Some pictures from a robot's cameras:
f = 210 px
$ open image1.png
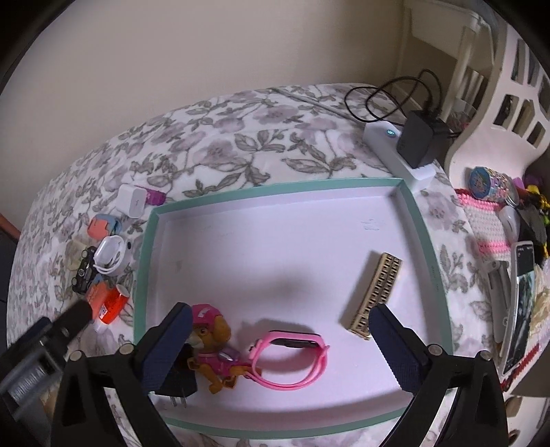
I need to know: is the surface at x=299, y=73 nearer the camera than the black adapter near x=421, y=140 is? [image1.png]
No
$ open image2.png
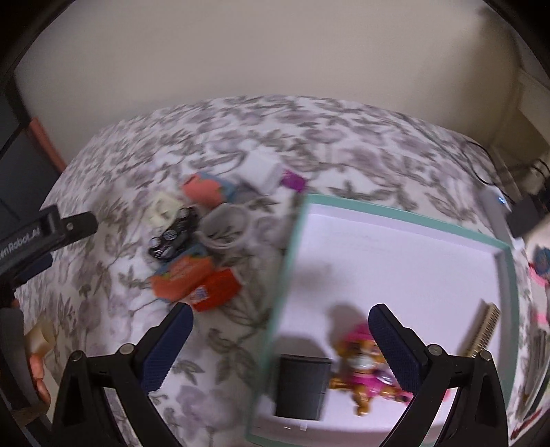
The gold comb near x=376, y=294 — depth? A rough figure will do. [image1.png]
17cm
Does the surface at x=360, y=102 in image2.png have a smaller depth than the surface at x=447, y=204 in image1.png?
No
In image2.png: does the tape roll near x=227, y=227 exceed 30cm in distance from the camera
No
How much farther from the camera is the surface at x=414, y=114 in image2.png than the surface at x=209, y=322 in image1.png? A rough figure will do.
19cm
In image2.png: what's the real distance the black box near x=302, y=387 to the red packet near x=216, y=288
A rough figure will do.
11cm
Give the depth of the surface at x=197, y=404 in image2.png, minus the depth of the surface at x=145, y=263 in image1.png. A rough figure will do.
-5cm
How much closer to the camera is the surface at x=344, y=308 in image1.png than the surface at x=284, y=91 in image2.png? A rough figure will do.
21cm
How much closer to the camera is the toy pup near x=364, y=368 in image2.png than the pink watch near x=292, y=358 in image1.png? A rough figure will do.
4cm
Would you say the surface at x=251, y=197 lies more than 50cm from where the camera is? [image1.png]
No
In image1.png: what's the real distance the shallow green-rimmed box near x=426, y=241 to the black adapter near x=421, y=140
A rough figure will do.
11cm
